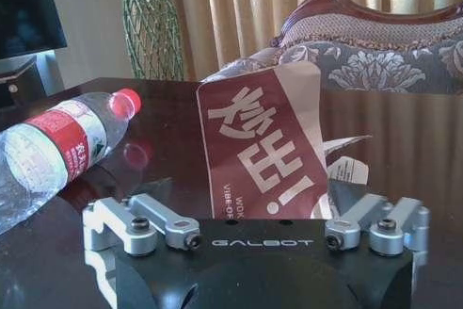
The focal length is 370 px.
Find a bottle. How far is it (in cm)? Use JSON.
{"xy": [29, 157], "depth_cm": 27.2}
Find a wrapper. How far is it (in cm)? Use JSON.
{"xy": [264, 148], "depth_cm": 21.2}
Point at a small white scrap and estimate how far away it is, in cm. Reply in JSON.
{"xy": [349, 170], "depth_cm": 27.1}
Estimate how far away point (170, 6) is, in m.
2.006
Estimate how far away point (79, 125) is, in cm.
31.4
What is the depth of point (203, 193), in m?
0.280
